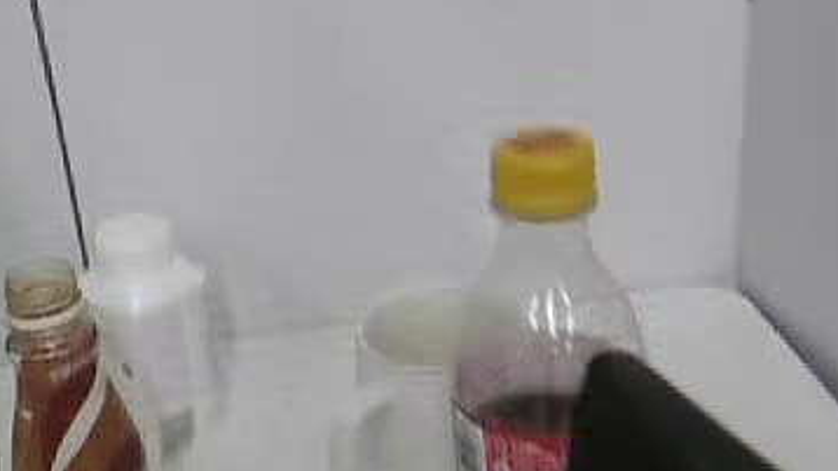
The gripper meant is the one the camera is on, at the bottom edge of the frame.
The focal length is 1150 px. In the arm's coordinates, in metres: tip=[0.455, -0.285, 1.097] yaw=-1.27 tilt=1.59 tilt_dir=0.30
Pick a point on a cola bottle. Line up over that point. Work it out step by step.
Cola bottle: at (539, 465)
Going straight down, the gripper lands: below the picture
Error right in the picture ≈ 0.070 m
Error up in the picture ≈ 0.193 m
Picture right, in the arm's axes = (cos(yaw), sin(yaw)) = (cos(-1.27), sin(-1.27)) = (0.296, -0.955)
Picture up, in the arm's axes = (-sin(yaw), cos(yaw)) = (0.955, 0.296)
Move = error right · picture right + error up · picture up = 0.070 · (0.296, -0.955) + 0.193 · (0.955, 0.296) = (0.205, -0.010) m
Target = tip + move = (0.455, -0.285) + (0.205, -0.010) = (0.660, -0.295) m
Length of the move = √(0.205² + (-0.010)²) = 0.205 m
Lined up before moving (within 0.02 m)? 0.205 ≥ 0.02, so no
